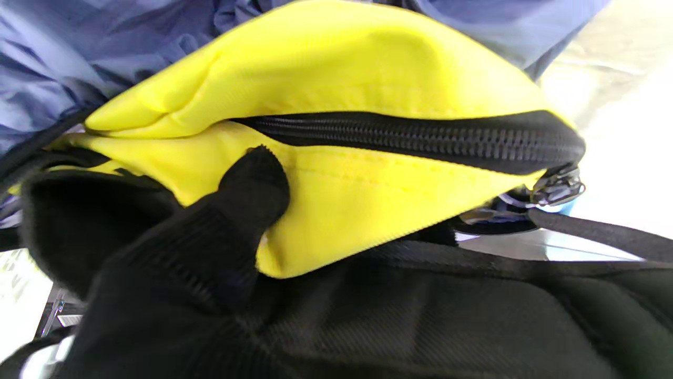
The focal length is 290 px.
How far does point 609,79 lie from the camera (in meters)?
0.115

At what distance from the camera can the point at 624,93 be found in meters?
0.119

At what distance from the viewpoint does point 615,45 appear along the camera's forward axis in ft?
0.338
